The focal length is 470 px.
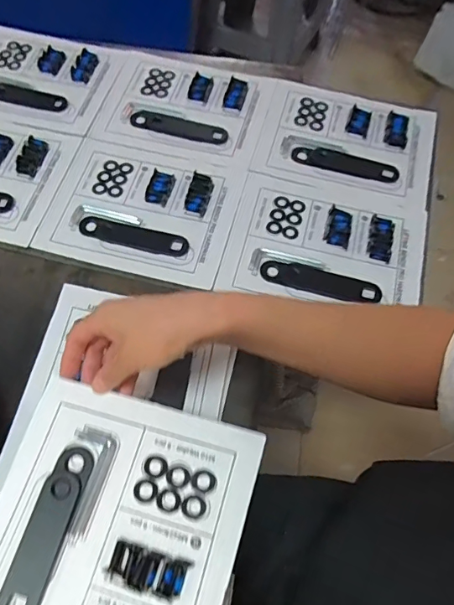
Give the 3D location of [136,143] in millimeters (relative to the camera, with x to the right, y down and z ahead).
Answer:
(-125, -210, 661)

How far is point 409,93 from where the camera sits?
2.226m

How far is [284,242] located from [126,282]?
0.638ft

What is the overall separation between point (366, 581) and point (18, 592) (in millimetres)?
239

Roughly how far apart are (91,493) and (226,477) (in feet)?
0.352

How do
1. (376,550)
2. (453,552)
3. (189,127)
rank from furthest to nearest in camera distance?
(189,127)
(376,550)
(453,552)

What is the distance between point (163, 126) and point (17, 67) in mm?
253

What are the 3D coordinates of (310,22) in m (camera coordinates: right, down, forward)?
(0.296, -1.015, 1.940)

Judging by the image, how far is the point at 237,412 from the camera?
1.536 ft

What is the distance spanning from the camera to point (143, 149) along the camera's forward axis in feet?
2.151

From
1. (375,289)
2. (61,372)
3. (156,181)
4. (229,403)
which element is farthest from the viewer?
(156,181)

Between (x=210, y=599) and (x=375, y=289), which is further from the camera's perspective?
(x=375, y=289)

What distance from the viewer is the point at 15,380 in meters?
0.466

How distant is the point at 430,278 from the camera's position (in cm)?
159.9

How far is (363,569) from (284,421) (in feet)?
3.010

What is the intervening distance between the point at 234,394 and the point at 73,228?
11.30 inches

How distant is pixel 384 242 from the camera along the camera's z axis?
1.958 ft

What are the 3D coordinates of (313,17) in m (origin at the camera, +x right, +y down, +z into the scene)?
(0.302, -1.023, 1.924)

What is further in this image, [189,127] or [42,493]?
[189,127]

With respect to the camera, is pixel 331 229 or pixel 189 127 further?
pixel 189 127

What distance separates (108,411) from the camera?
38.0 cm

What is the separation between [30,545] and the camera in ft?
1.044

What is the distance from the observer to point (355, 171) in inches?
26.30
